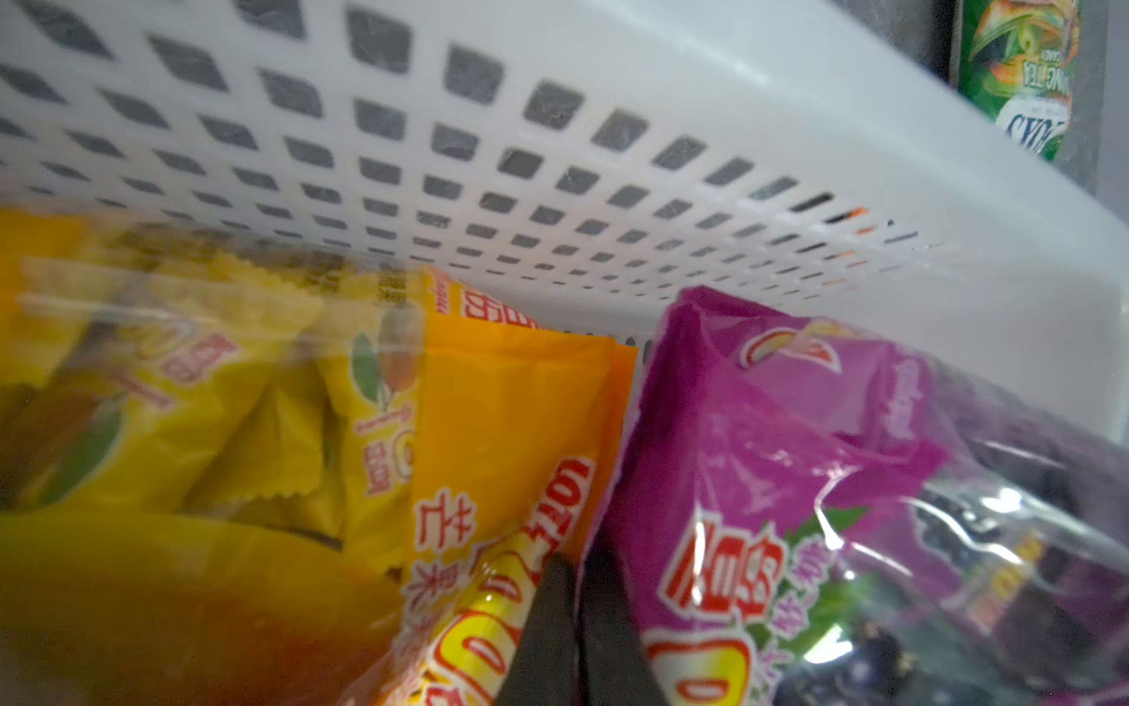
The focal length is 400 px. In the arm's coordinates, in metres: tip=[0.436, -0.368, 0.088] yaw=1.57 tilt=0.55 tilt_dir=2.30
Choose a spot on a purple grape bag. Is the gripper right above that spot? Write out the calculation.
Purple grape bag: pixel (817, 557)
Where the gripper would land: (569, 571)
Error right in the image ≈ 0.037 m
Error up in the image ≈ 0.014 m
Image right, in the arm's axes = (cos(yaw), sin(yaw)) = (cos(1.57), sin(1.57)) = (0.001, 1.000)
Image up, in the arm's axes = (-sin(yaw), cos(yaw)) = (-1.000, 0.001)
Move = error right × image right + error up × image up = 0.037 × (0.001, 1.000) + 0.014 × (-1.000, 0.001) = (-0.014, 0.037) m
New position = tip + move = (0.436, -0.368) + (-0.014, 0.037) = (0.422, -0.331) m
Length of the move = √((-0.014)² + 0.037²) = 0.040 m
Lined up (within 0.02 m)? 0.040 ≥ 0.02, so no
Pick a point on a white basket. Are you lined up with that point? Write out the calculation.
White basket: pixel (547, 145)
Where the gripper would land: (569, 571)
Error right in the image ≈ -0.012 m
Error up in the image ≈ 0.084 m
Image right, in the arm's axes = (cos(yaw), sin(yaw)) = (cos(1.57), sin(1.57)) = (0.001, 1.000)
Image up, in the arm's axes = (-sin(yaw), cos(yaw)) = (-1.000, 0.001)
Move = error right × image right + error up × image up = -0.012 × (0.001, 1.000) + 0.084 × (-1.000, 0.001) = (-0.084, -0.012) m
New position = tip + move = (0.436, -0.368) + (-0.084, -0.012) = (0.352, -0.380) m
Length of the move = √((-0.084)² + (-0.012)²) = 0.085 m
Lined up (within 0.02 m)? 0.085 ≥ 0.02, so no
